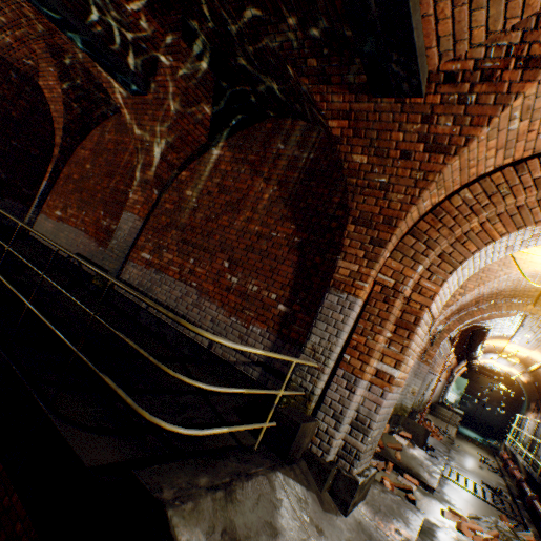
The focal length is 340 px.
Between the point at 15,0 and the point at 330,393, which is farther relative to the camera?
the point at 15,0

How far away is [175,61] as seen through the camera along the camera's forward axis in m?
5.44

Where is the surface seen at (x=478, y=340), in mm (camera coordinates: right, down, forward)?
(7430, 2545, 11967)

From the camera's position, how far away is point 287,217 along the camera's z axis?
527 cm

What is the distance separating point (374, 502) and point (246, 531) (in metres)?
2.62

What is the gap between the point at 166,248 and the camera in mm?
6460

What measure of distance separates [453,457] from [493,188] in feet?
34.1

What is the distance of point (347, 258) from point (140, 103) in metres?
5.24

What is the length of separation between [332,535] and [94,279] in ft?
20.5

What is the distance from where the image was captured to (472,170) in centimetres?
384

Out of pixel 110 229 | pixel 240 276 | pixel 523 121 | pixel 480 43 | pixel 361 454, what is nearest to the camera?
pixel 480 43

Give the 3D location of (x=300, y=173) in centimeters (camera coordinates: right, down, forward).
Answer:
(47, -152, 541)

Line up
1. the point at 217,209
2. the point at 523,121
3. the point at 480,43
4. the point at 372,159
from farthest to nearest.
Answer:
the point at 217,209 > the point at 372,159 > the point at 523,121 > the point at 480,43

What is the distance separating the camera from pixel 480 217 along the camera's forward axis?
3.84 meters

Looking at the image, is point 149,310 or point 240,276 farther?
point 149,310

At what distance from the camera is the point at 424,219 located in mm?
4066

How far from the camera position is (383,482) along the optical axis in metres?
5.31

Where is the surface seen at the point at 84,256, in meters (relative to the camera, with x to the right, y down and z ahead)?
(-4.33, -0.30, 7.80)

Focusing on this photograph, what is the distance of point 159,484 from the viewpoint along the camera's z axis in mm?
2228

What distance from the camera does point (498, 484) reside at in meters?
9.69

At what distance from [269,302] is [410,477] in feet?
15.2

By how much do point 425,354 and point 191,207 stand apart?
7542 millimetres

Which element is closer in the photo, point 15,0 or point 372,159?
point 372,159
